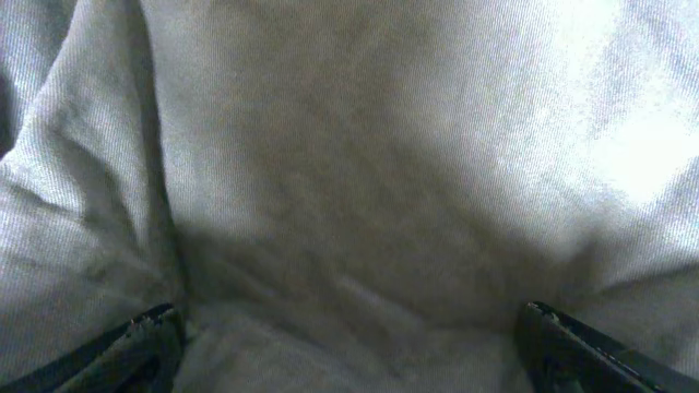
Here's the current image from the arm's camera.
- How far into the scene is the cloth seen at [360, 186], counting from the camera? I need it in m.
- Maybe 0.097m.
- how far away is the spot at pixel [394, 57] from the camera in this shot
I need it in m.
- The spot at pixel [394, 57] sits about 0.094m away.
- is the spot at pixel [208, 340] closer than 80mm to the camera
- no
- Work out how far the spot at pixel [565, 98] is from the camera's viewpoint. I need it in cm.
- Around 9.2cm.
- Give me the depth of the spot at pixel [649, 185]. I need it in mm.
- 91mm from the camera.
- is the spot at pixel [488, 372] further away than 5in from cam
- no
